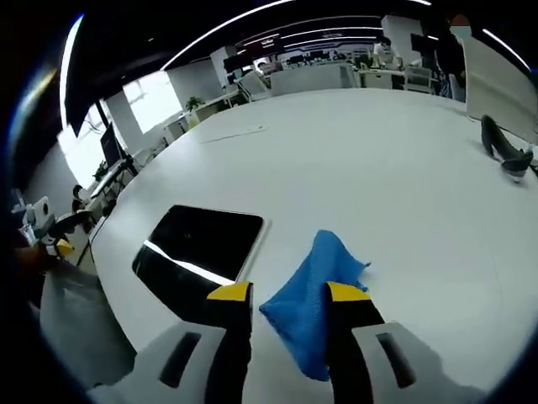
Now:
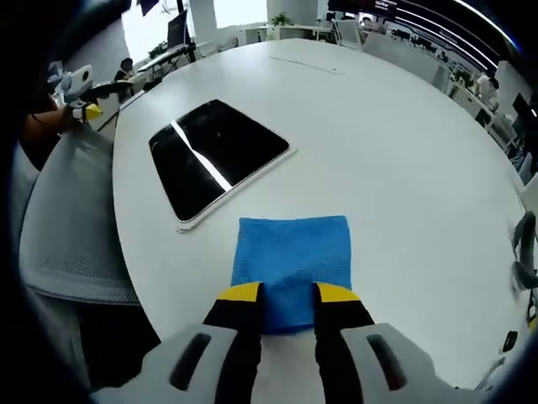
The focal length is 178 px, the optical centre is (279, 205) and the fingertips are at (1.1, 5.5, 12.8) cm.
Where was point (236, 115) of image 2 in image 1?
[197, 212]
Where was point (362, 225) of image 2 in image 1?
[360, 240]
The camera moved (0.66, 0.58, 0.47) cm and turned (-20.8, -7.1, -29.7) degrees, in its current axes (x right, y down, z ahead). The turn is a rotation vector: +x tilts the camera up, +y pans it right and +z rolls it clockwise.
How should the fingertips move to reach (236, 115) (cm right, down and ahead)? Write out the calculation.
In image 1: (197, 212)
Lens distortion: too large to triangulate
Estimated depth ~ 25.2 cm
Right of the camera ~ -6.9 cm
Down from the camera ~ -14.2 cm
Offset = (right, down, depth) - fingertips = (-6.9, -14.2, 25.2) - (1.1, 5.5, 12.8) = (-8.0, -19.7, 12.4) cm
Would closing now pinch that exact spot? no
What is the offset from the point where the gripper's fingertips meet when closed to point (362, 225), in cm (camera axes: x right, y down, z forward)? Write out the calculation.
In image 1: (360, 240)
Lens distortion: small
Without the rotation = (360, 240) rotated by (20.8, 7.1, 29.7) degrees = (370, 220)
Parallax in x = 370 - 362 = 8 px, too small to triangulate
Estimated depth ~ 16.3 cm
Right of the camera ~ 8.3 cm
Down from the camera ~ 2.1 cm
Offset = (right, down, depth) - fingertips = (8.3, 2.1, 16.3) - (1.1, 5.5, 12.8) = (7.2, -3.4, 3.5) cm
Would closing now pinch that exact spot? no
